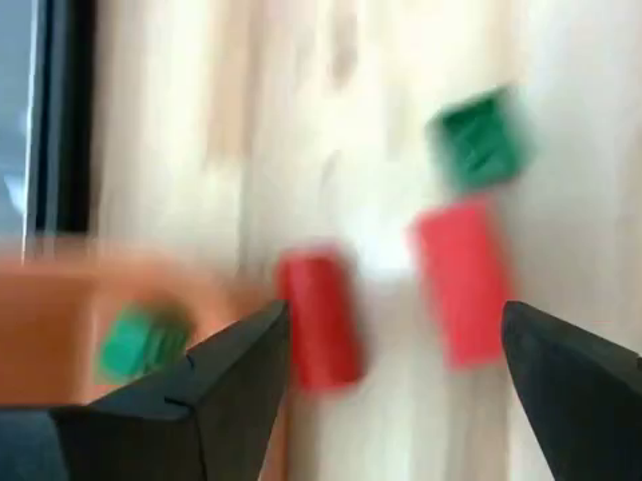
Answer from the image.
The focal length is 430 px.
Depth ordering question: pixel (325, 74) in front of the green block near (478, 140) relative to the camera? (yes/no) No.
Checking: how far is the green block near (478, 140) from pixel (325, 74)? 8.4 cm.
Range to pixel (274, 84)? 21.8 cm.
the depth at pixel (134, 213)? 24.1 cm.
